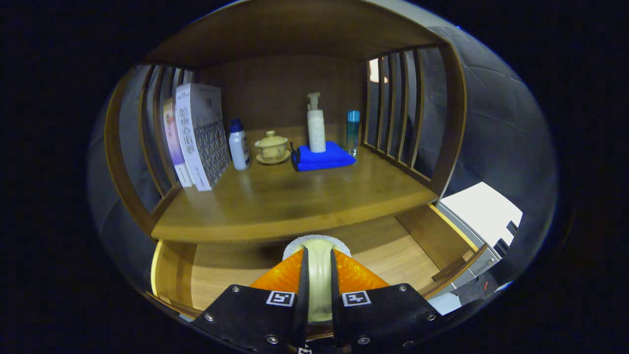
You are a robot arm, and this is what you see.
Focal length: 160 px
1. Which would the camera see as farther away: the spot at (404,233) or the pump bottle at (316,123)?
The pump bottle at (316,123).
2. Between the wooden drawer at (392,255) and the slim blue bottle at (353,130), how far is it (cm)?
35.5 cm.
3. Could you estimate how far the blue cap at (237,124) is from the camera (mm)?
297 mm.
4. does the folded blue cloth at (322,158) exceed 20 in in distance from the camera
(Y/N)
N.
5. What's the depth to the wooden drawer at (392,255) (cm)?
25.6 cm.
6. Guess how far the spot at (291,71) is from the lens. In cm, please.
34.3 cm.
